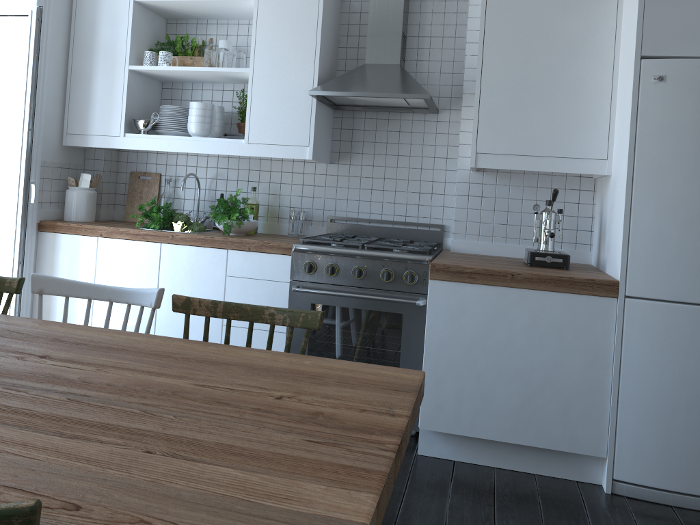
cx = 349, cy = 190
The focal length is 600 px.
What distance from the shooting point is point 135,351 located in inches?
61.2

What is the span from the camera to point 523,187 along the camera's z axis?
128 inches

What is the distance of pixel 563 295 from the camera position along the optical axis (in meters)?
2.54

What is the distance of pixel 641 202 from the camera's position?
247 cm

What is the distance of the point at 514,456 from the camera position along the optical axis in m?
2.64

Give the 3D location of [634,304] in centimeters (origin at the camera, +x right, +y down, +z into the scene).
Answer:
(117, 47, 247)

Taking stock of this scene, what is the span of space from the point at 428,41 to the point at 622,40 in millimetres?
1114

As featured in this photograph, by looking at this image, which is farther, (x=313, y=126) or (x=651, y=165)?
(x=313, y=126)

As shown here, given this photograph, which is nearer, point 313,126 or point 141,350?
point 141,350

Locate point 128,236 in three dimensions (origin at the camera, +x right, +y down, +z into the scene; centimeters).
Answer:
(-124, 25, 338)

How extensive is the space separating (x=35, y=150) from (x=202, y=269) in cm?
119

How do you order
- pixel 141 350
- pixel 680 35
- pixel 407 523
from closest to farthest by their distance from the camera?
pixel 141 350
pixel 407 523
pixel 680 35

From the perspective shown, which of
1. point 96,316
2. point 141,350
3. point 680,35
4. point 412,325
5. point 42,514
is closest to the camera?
point 42,514

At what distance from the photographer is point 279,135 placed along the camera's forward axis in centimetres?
333

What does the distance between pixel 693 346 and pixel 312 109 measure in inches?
82.8

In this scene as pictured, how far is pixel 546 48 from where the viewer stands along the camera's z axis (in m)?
2.88

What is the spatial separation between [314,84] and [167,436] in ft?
8.06

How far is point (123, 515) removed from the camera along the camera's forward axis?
791mm

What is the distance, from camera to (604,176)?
289cm

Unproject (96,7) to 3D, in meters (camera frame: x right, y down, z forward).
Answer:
(-1.52, -1.10, 3.61)

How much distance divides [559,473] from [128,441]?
2177 mm

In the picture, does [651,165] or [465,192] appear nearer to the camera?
[651,165]

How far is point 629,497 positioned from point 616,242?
3.41 feet
